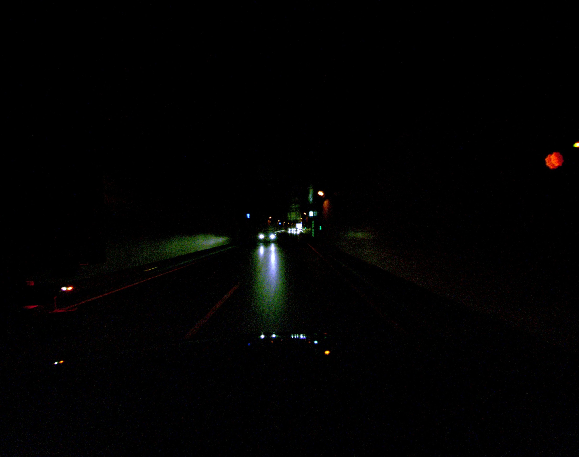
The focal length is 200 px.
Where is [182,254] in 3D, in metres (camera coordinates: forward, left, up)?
(11.24, 5.97, -1.33)

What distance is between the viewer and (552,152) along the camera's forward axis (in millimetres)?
2066

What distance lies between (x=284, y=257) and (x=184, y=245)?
18.5 feet

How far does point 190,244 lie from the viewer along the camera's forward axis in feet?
39.7

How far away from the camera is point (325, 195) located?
16.4 m

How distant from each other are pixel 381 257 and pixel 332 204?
8.00m

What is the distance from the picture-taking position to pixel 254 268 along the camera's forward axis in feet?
28.3

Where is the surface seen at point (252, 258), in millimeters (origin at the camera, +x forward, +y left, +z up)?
(11496, 2173, -1576)

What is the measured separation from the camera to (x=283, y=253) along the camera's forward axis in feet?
45.0

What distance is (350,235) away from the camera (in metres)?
9.60

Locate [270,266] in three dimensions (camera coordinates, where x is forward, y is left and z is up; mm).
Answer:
(9009, 899, -1590)

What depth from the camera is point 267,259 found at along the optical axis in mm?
11079

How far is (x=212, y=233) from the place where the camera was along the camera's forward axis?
604 inches

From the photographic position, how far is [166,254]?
9.87 meters
